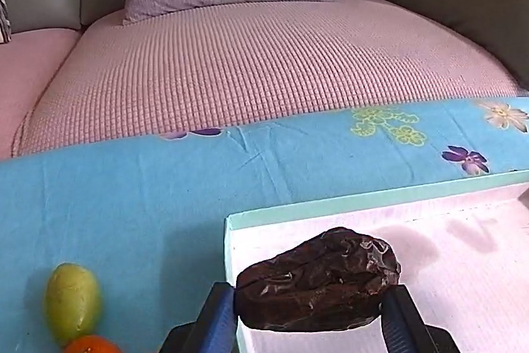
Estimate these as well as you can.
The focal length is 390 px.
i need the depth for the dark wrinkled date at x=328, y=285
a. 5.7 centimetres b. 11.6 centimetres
b.
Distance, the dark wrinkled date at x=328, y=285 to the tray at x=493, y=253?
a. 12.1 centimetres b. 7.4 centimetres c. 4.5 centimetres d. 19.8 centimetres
d.
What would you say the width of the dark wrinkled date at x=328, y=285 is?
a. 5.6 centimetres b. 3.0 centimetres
b.
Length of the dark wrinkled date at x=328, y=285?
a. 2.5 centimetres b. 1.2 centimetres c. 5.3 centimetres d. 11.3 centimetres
c.
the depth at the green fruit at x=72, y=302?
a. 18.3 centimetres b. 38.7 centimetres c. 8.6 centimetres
a.
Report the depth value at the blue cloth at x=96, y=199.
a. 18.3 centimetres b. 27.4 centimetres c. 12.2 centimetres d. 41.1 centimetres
b.
